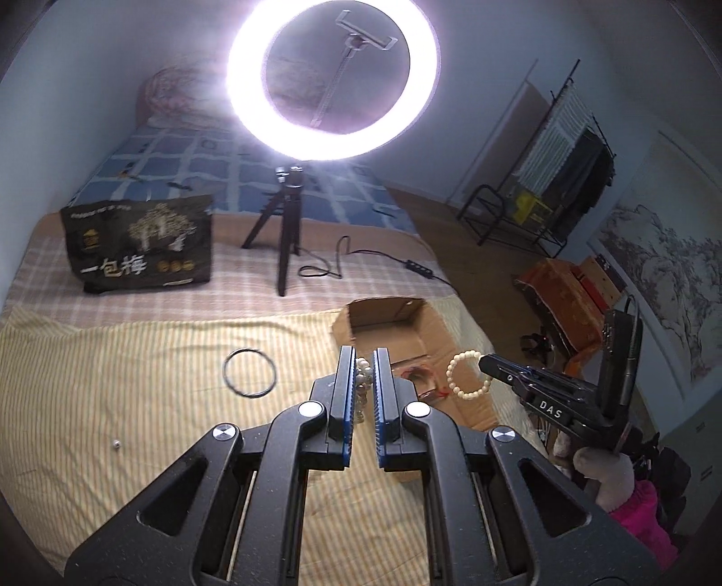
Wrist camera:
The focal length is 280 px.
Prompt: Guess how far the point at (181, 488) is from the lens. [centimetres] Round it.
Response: About 4 centimetres

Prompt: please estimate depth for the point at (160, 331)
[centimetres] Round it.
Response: About 30 centimetres

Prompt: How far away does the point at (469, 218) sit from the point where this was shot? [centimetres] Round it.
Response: About 215 centimetres

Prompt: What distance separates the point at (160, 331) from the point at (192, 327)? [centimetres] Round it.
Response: About 5 centimetres

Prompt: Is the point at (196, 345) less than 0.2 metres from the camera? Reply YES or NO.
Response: NO

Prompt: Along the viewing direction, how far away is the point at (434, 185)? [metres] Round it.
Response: About 2.08 metres

